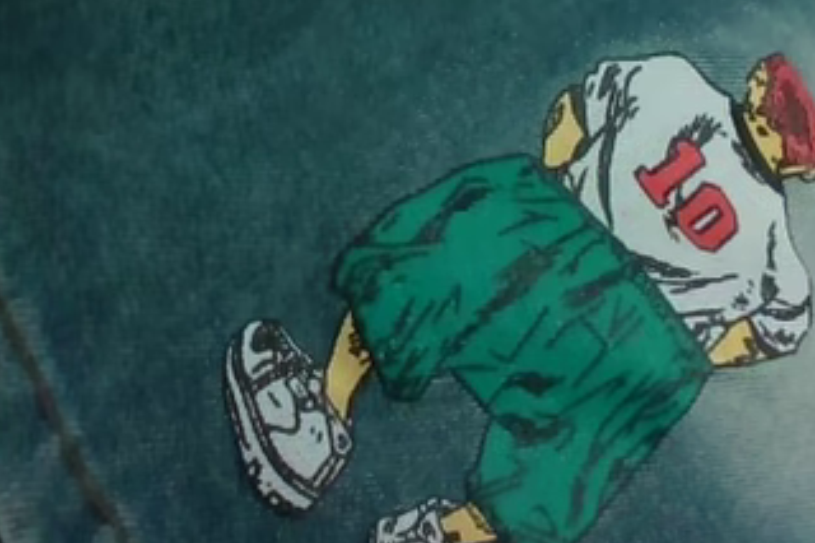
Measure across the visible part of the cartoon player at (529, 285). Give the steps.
Actual size ≈ 5.6 cm
Endpoints: (443, 179), (657, 442)
Size in pixels = √((657 - 443)² + (442 - 179)²) = 339 px
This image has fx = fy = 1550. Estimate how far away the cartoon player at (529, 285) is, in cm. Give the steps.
Distance from the camera = focal length × actual size / size in pixels = 1550 × 5.6 / 339 = 25.6 cm
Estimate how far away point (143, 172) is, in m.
0.207
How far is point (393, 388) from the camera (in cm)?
22.2
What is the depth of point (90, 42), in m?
0.204
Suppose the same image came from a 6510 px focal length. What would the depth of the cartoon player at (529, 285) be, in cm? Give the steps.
Distance from the camera = focal length × actual size / size in pixels = 6510 × 5.6 / 339 = 107.5 cm
